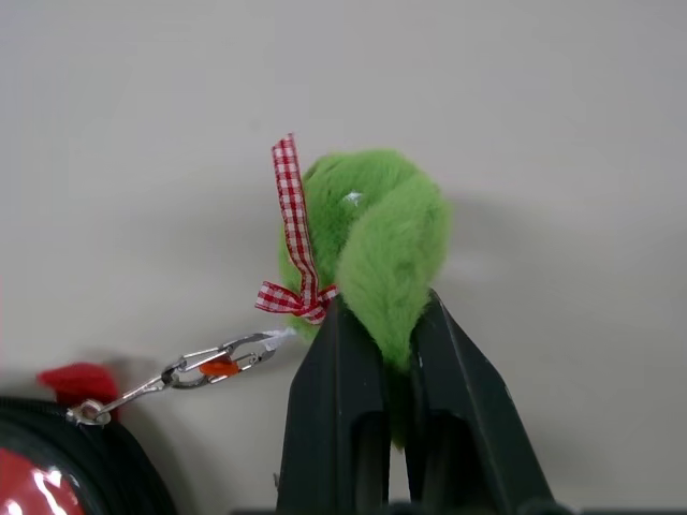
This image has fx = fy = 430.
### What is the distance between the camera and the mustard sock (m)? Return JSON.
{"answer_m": null}

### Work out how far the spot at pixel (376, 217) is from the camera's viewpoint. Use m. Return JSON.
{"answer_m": 0.079}

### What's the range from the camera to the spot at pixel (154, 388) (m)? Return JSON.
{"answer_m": 0.155}

